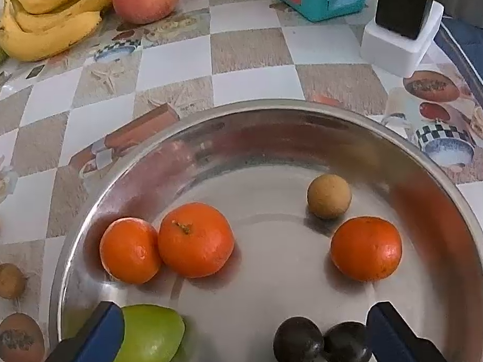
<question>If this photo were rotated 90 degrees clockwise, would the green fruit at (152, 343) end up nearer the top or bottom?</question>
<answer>Top</answer>
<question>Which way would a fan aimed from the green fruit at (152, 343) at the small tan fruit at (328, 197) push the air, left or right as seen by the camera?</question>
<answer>Right</answer>
